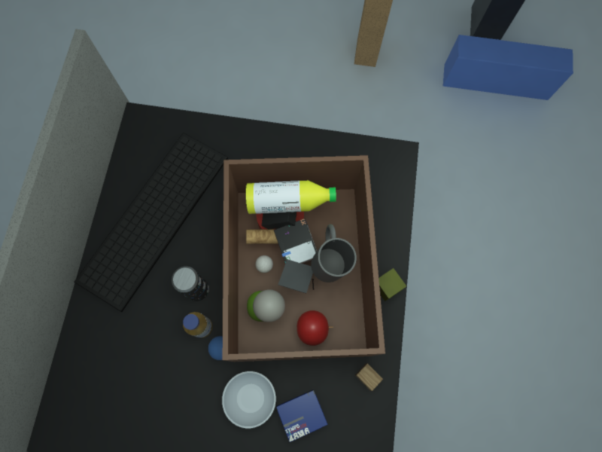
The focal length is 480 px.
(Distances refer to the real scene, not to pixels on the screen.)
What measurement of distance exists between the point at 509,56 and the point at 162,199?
1.740m

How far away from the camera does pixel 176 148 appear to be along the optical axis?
1.170 m

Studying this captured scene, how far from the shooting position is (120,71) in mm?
2339

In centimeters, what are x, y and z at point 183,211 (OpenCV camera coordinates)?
(-27.6, -3.4, 112.1)

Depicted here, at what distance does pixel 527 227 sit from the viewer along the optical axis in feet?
6.983

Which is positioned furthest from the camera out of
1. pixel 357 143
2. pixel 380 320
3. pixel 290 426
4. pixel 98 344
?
pixel 357 143

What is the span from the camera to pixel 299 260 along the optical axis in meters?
0.995

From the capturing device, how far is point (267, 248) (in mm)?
1111

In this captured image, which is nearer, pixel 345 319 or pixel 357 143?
pixel 345 319

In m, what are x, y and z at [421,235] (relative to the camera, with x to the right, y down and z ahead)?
(0.530, 0.042, 2.113)

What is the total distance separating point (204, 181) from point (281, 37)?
1520 millimetres

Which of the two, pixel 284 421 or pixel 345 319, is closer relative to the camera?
pixel 284 421

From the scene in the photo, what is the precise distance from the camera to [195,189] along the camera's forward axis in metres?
1.137

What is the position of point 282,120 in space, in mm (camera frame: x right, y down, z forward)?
(-87, -498, 2270)

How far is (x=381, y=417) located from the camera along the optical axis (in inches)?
39.79

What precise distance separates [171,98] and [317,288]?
157.2 centimetres

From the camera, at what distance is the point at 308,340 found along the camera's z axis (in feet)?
3.263

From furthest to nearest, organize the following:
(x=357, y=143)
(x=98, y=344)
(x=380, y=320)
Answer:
(x=357, y=143) > (x=98, y=344) > (x=380, y=320)

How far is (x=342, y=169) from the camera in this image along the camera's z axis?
1038mm

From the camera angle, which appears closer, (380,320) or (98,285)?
(380,320)

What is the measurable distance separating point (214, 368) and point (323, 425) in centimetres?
26.0

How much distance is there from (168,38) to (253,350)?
190.2cm

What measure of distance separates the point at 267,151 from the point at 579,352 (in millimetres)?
1626
